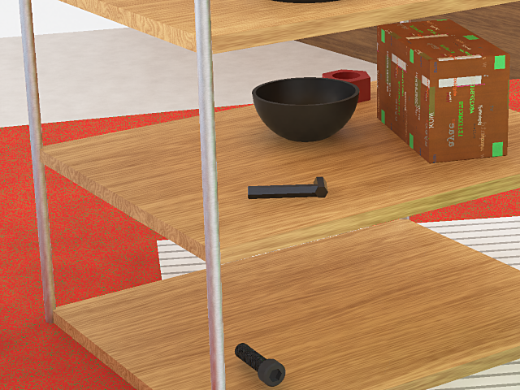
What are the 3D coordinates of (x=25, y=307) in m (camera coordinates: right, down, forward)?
(-0.199, 0.096, 1.248)

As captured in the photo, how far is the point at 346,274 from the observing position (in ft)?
4.160

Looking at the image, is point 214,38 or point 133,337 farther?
point 133,337

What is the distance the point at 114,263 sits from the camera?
133.7cm

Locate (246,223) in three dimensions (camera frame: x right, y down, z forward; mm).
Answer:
(-9, 19, 991)

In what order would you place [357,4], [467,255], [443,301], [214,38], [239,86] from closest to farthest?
[214,38], [357,4], [443,301], [467,255], [239,86]

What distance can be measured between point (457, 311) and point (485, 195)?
156mm

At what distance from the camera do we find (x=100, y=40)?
17.821ft

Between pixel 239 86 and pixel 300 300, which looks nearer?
pixel 300 300

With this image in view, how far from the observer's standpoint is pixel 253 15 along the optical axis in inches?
37.63

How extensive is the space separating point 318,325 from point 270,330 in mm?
38

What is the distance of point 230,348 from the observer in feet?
3.715

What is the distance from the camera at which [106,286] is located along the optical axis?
128.7cm

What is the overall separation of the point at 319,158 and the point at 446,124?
0.100 metres

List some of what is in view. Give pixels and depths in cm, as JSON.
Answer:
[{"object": "box", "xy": [443, 90], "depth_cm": 108.5}, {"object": "hex key", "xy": [289, 190], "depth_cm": 103.5}]

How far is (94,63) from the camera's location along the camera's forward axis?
509.5 centimetres

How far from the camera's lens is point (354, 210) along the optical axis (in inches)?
39.79

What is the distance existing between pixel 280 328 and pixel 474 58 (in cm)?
26.4
